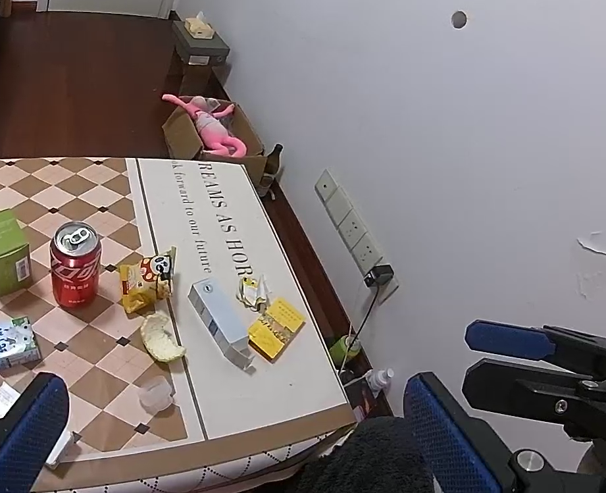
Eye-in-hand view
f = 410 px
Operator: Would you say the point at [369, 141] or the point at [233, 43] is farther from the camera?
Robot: the point at [233, 43]
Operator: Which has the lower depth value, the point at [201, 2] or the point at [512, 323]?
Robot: the point at [512, 323]
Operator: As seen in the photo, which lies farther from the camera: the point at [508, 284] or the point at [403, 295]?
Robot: the point at [403, 295]
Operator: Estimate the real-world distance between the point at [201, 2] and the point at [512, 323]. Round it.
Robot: 88 inches
